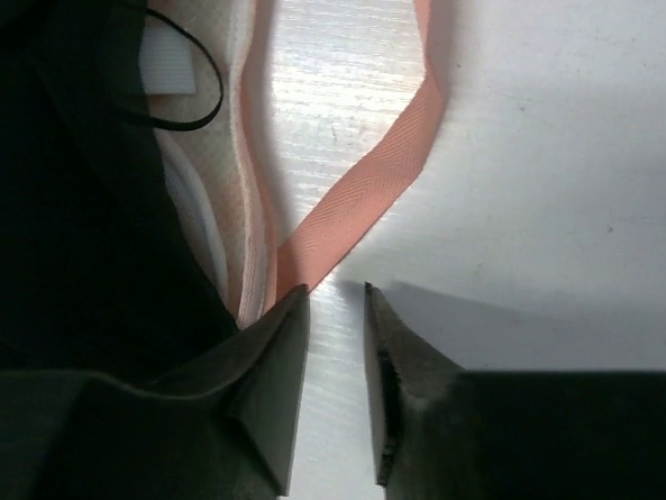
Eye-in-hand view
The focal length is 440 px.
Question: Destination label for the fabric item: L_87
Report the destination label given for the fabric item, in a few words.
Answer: Label L_87

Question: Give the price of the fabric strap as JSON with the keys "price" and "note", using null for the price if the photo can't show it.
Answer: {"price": null, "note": "The price can't be told from the photo."}

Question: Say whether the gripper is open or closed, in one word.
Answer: Open

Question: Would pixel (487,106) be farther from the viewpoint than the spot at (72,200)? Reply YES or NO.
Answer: NO

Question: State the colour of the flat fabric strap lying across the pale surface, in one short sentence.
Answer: The strap is salmon pink.

